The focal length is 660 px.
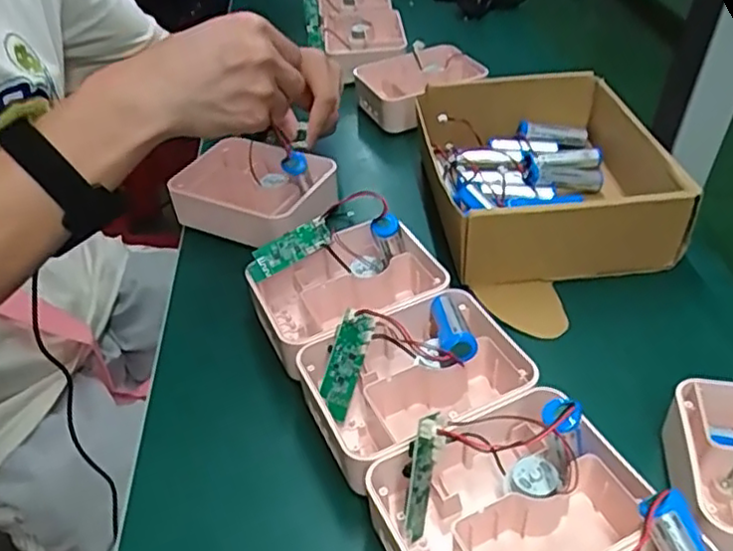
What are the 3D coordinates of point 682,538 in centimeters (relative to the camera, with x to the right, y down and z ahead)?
(14.1, 11.8, 29.3)

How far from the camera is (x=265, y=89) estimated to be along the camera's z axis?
446 millimetres

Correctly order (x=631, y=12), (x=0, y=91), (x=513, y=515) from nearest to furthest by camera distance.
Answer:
(x=513, y=515), (x=0, y=91), (x=631, y=12)

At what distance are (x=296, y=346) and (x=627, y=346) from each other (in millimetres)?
236

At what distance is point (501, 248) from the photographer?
0.489m

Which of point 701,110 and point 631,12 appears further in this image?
point 631,12

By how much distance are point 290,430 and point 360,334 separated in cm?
7.6

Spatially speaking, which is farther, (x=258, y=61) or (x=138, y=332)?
(x=138, y=332)

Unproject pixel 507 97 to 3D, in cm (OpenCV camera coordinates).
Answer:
(13.5, -17.0, 62.7)

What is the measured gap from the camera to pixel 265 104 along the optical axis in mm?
443

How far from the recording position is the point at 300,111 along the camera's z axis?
0.594 metres

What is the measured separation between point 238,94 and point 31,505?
41.6 cm

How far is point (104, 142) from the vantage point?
0.402m

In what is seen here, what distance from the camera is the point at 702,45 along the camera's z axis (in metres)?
0.463

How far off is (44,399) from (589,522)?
50.1 centimetres

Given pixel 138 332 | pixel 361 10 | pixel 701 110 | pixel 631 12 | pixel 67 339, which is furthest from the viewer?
pixel 631 12

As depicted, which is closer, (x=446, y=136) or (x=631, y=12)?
(x=446, y=136)

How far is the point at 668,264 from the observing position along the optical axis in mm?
505

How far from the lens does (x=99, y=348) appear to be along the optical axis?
68.1 cm

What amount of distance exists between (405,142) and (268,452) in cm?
38.9

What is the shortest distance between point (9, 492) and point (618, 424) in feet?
1.706

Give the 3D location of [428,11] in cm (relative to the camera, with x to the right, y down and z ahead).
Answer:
(9.4, -40.3, 100.1)

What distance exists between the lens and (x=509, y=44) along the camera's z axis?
1.010m
